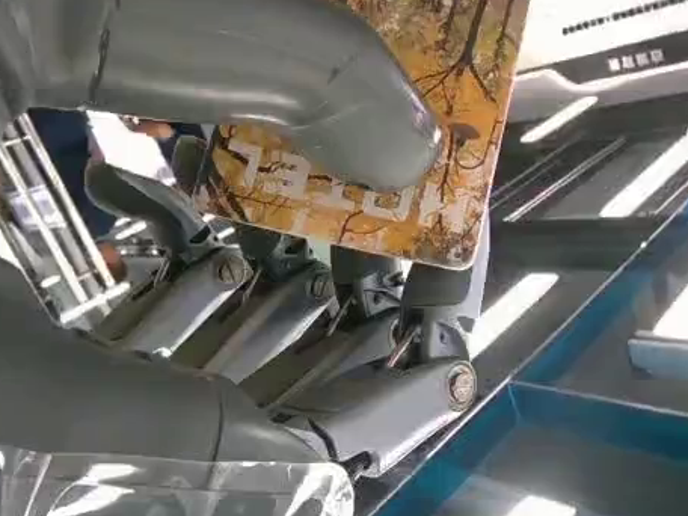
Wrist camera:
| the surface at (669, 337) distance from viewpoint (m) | 2.49 |
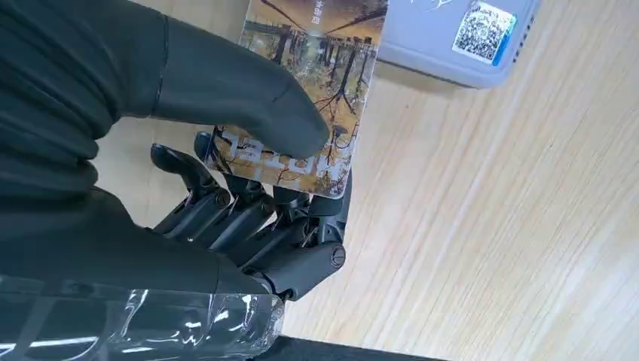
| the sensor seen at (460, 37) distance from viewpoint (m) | 0.15 |
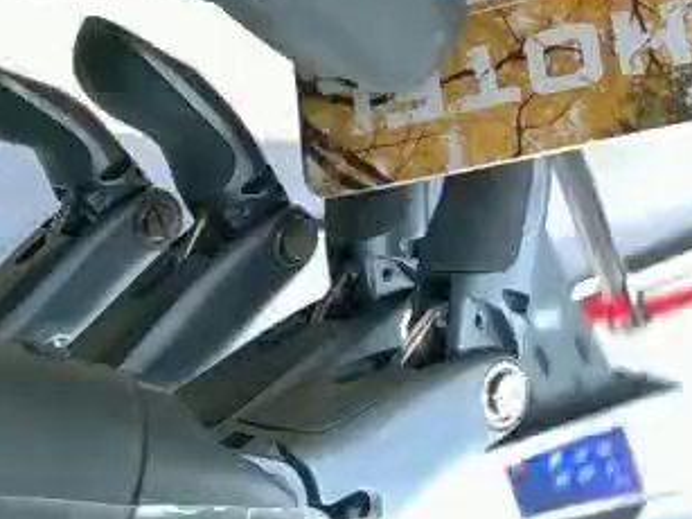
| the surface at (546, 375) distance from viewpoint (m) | 1.53 |
